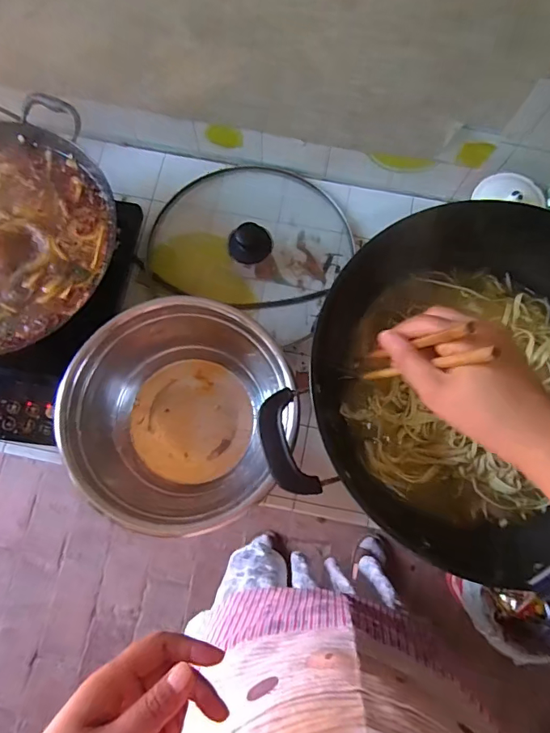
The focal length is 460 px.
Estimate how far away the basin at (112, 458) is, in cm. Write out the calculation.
Edges: (58, 388), (294, 388)
Real size ≈ 29.9 cm
Apparent size = 294 - 58 = 236 px
Depth = focal length · real size / apparent size = 460 · 29.9 / 236 = 58.3 cm
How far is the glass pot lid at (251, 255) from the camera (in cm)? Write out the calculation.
Edges: (168, 201), (333, 282)
Real size ≈ 27.4 cm
Apparent size = √((333 - 168)² + (282 - 201)²) = 184 px
Depth = focal length · real size / apparent size = 460 · 27.4 / 184 = 68.5 cm
